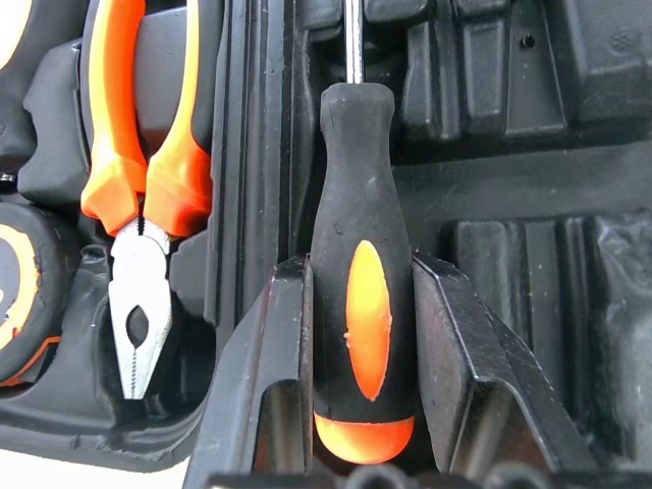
the point at (413, 194) or the point at (367, 446) in front ... point at (367, 446)
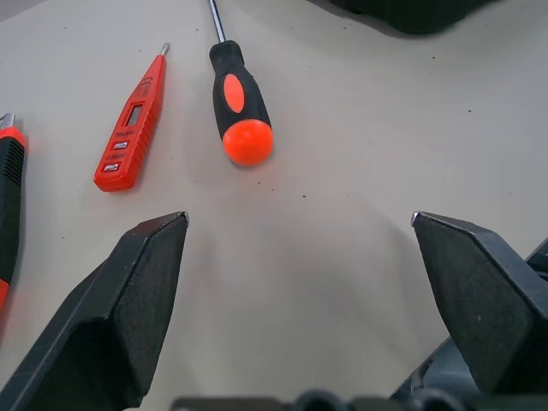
the point at (101, 297) or the point at (388, 234) in front ... point at (101, 297)
